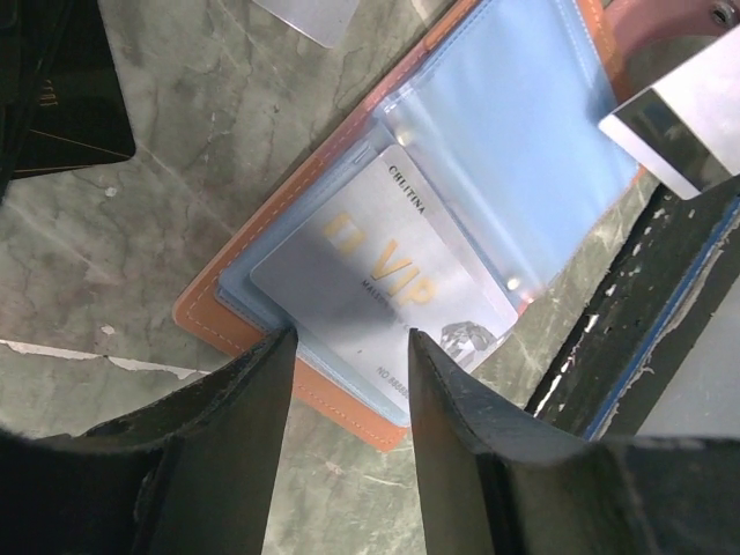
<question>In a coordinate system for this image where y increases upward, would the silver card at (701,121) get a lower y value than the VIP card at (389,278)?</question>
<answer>No.</answer>
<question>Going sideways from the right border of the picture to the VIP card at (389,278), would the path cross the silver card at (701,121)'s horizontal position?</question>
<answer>Yes.</answer>
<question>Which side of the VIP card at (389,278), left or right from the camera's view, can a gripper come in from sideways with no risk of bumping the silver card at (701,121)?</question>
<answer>Left.</answer>
